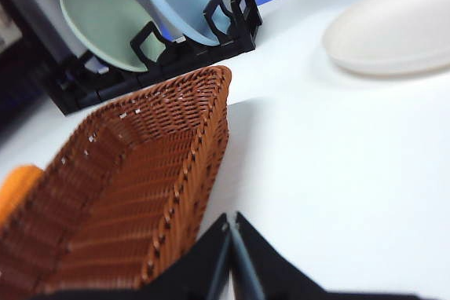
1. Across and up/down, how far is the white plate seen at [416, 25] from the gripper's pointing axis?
right 20 centimetres, up 6 centimetres
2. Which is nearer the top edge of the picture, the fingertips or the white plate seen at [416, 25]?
the white plate seen at [416, 25]
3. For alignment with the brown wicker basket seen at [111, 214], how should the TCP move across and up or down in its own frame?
left 12 centimetres, down 11 centimetres
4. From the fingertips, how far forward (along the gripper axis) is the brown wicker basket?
about 20 centimetres
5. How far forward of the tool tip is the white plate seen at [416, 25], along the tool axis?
about 31 centimetres
